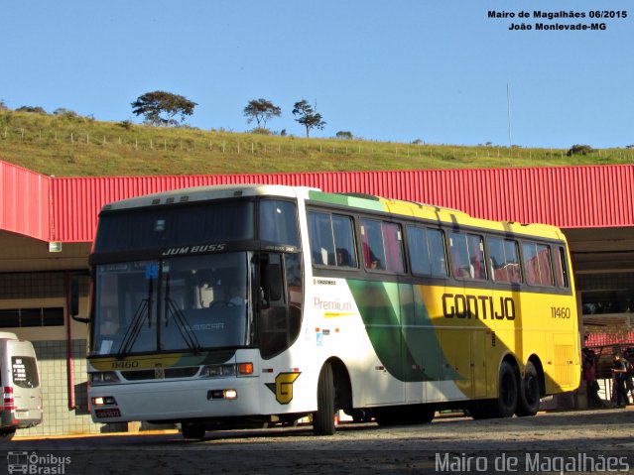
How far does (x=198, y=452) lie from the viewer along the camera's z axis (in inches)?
550

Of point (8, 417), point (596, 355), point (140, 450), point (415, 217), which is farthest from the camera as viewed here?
point (596, 355)

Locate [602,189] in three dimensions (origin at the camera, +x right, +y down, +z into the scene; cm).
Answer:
(735, -123, 3174)

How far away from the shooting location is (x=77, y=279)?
16186 millimetres

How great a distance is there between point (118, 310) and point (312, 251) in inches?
103

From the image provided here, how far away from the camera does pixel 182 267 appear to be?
51.1 feet

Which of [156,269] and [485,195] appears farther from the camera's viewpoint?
[485,195]

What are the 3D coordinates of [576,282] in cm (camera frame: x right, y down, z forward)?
(901, 155, 4272)

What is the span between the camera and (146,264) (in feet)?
51.8

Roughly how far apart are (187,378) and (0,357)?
44.3 ft

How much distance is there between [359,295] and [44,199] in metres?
14.0

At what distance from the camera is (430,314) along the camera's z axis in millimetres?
19469

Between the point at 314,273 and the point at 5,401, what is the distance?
13264 mm

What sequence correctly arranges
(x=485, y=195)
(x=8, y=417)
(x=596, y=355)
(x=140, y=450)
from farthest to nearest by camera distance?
(x=596, y=355) > (x=485, y=195) > (x=8, y=417) > (x=140, y=450)

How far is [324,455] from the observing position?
12.7 metres

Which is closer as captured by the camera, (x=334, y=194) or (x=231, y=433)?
(x=334, y=194)

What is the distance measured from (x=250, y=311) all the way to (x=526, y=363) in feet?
29.9

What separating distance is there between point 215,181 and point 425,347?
13.0 metres

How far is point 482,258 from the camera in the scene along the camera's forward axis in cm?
2159

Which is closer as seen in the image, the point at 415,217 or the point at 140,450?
the point at 140,450

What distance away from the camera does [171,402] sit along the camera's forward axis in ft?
50.0

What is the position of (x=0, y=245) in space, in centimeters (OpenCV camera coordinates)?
(-761, 19, 2964)

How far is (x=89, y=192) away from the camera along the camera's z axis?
98.3 feet
